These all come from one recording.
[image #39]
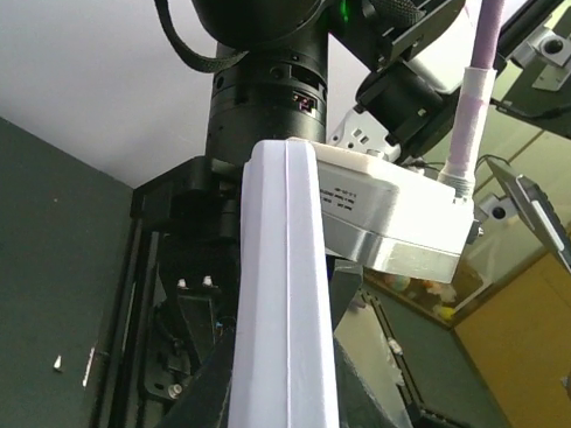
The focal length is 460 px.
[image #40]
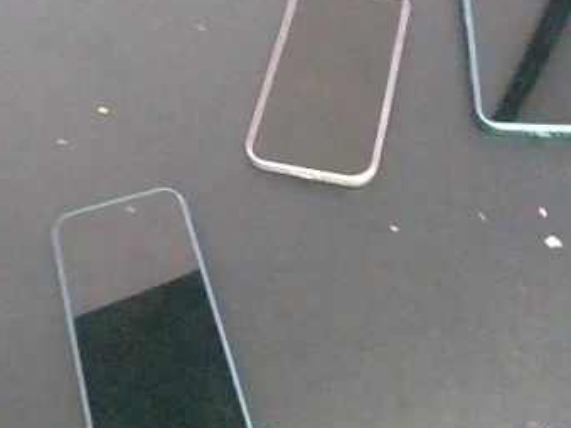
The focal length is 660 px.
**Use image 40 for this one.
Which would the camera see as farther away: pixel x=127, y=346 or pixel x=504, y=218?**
pixel x=504, y=218

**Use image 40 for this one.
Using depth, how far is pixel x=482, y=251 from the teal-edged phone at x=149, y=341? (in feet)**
0.6

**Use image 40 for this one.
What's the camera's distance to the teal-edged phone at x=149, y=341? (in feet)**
1.0

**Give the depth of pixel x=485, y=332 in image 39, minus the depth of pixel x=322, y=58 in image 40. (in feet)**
10.3

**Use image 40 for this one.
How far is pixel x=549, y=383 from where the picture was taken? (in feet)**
1.0

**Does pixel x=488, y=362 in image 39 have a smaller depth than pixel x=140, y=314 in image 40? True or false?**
false

